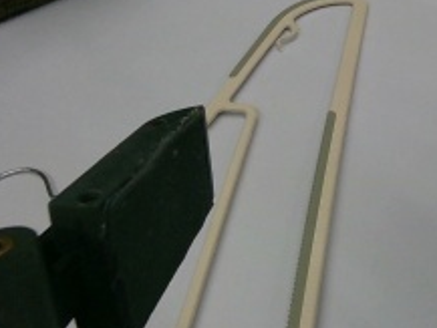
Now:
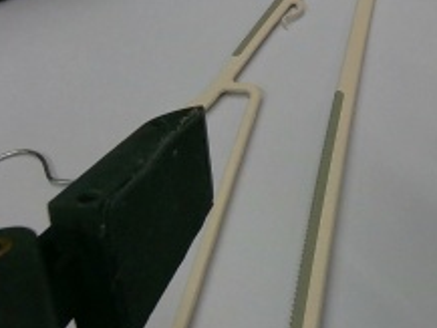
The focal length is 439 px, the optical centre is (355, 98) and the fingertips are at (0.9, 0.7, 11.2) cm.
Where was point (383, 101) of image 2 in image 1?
[374, 120]
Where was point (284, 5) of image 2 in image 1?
[279, 28]
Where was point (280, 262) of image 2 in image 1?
[277, 273]
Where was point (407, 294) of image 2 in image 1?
[401, 299]
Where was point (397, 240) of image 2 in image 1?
[391, 249]
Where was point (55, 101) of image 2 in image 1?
[55, 121]
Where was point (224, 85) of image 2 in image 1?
[221, 105]
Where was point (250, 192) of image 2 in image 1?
[247, 207]
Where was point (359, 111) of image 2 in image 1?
[351, 130]
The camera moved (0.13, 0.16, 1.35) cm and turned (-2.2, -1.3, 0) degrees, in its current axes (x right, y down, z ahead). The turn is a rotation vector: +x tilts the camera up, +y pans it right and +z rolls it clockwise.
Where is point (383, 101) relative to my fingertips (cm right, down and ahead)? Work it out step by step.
In image 1: (374, 120)
Lens distortion: small
With the camera's turn undone = (374, 120) rotated by (2.2, 1.3, 0) degrees = (384, 103)
Parallax in y = 103 - 101 = 2 px, too small to triangulate
Depth by eye ~ 26.3 cm
Right of the camera = (x - centre x) * depth / focal length = (383 - 355) * 26.3 / 439 = 1.7 cm
Down from the camera = (y - centre y) * depth / focal length = (101 - 98) * 26.3 / 439 = 0.2 cm
From the fingertips = (right, down, depth) - fingertips = (1.7, 0.2, 26.3) - (0.9, 0.7, 11.2) = (0.8, -0.5, 15.1) cm
Is that point where the fingertips would close? no
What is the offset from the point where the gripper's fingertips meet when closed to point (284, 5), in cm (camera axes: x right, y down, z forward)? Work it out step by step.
In image 1: (279, 28)
Lens distortion: small
With the camera's turn undone = (279, 28) rotated by (2.2, 1.3, 0) degrees = (289, 11)
Parallax in y = 11 - 5 = 6 px, too small to triangulate
Depth by eye ~ 32.4 cm
Right of the camera = (x - centre x) * depth / focal length = (284 - 355) * 32.4 / 439 = -5.2 cm
Down from the camera = (y - centre y) * depth / focal length = (5 - 98) * 32.4 / 439 = -6.9 cm
From the fingertips = (right, down, depth) - fingertips = (-5.2, -6.9, 32.4) - (0.9, 0.7, 11.2) = (-6.1, -7.6, 21.2) cm
Is that point where the fingertips would close? no
